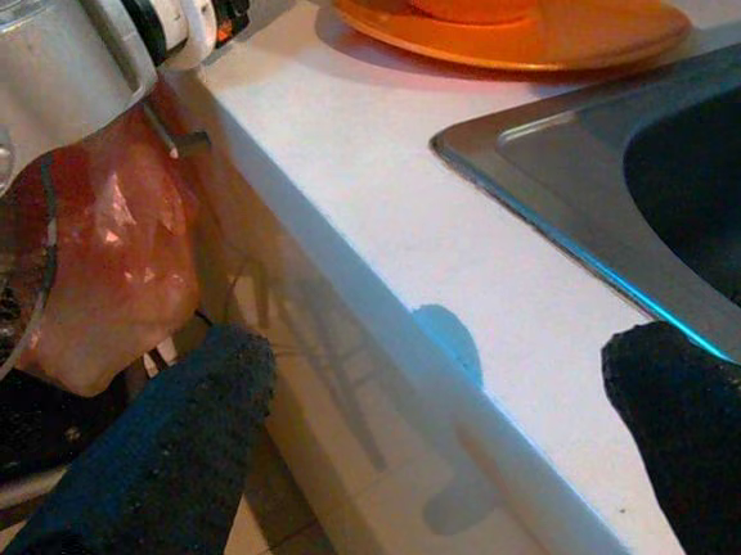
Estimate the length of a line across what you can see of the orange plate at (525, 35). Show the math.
True span ≈ 19.2 cm
Endpoints: (368, 35), (686, 35)
Apparent span = 686 - 368 = 318 px
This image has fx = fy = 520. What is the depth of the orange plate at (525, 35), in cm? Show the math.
Depth = focal length * true span / apparent span = 520 * 19.2 / 318 = 31.4 cm
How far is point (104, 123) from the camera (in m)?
0.199
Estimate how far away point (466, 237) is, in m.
0.200
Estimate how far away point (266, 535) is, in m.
0.821
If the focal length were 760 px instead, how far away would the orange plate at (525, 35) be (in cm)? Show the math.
Depth = focal length * true span / apparent span = 760 * 19.2 / 318 = 45.9 cm
